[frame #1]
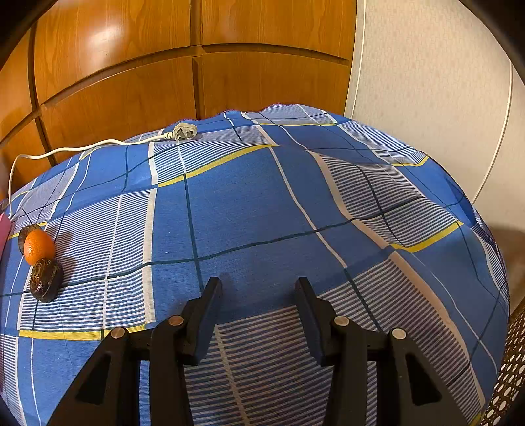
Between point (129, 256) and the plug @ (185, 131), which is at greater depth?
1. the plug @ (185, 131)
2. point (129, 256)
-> 1. the plug @ (185, 131)
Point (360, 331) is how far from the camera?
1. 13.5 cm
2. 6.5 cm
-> 2. 6.5 cm
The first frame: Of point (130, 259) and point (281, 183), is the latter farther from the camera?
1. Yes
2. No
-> 1. Yes
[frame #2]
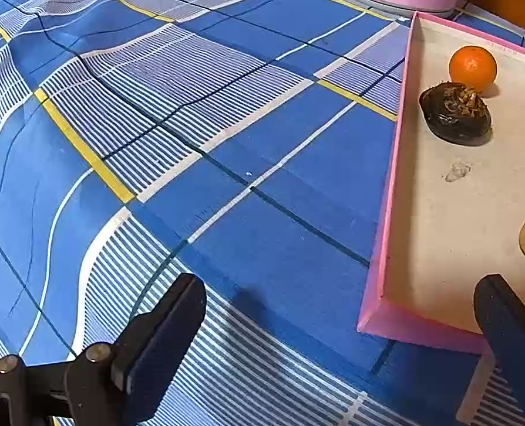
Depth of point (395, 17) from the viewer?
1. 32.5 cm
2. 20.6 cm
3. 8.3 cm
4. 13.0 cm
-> 1. 32.5 cm
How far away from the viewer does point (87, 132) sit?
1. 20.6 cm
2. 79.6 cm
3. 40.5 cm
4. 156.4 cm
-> 1. 20.6 cm
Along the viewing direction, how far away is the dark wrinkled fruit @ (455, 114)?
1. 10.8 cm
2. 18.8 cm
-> 2. 18.8 cm
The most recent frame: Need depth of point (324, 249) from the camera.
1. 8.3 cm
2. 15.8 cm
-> 2. 15.8 cm
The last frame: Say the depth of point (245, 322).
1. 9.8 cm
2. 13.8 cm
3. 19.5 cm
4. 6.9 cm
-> 2. 13.8 cm
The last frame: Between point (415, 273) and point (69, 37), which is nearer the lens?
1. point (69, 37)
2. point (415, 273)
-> 2. point (415, 273)
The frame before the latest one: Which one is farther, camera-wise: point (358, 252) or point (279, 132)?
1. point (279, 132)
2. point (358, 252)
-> 1. point (279, 132)
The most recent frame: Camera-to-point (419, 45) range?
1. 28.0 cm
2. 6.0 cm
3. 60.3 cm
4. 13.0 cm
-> 1. 28.0 cm
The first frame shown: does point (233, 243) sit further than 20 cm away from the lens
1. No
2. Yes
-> 1. No
